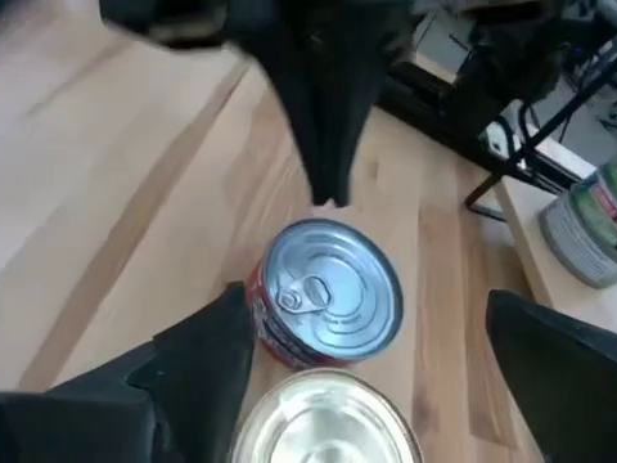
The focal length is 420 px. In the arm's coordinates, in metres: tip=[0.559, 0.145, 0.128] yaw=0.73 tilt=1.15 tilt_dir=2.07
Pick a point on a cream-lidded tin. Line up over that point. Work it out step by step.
Cream-lidded tin: at (323, 418)
Where the gripper would land: (268, 406)
Offset right in the picture ≈ 0.025 m
Offset up in the picture ≈ 0.000 m
Picture right, in the arm's axes = (cos(yaw), sin(yaw)) = (cos(0.73), sin(0.73)) = (0.745, 0.667)
Picture up, in the arm's axes = (-sin(yaw), cos(yaw)) = (-0.667, 0.745)
Move = offset right * picture right + offset up * picture up = 0.025 * (0.745, 0.667) + 0.000 * (-0.667, 0.745) = (0.019, 0.017) m
Goal = tip + move = (0.559, 0.145) + (0.019, 0.017) = (0.578, 0.162) m
Length of the move = sqrt(0.019^2 + 0.017^2) = 0.025 m
Lined up before the move (within 0.02 m)? 0.025 >= 0.02, so no
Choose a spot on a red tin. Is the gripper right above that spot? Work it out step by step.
Red tin: at (328, 299)
Where the gripper would land: (268, 406)
Offset right in the picture ≈ 0.028 m
Offset up in the picture ≈ 0.062 m
Picture right, in the arm's axes = (cos(yaw), sin(yaw)) = (cos(0.73), sin(0.73)) = (0.745, 0.667)
Picture up, in the arm's axes = (-sin(yaw), cos(yaw)) = (-0.667, 0.745)
Move = offset right * picture right + offset up * picture up = 0.028 * (0.745, 0.667) + 0.062 * (-0.667, 0.745) = (-0.020, 0.065) m
Goal = tip + move = (0.559, 0.145) + (-0.020, 0.065) = (0.539, 0.210) m
Length of the move = sqrt((-0.020)^2 + 0.065^2) = 0.068 m
Lined up (within 0.02 m)? 0.068 >= 0.02, so no
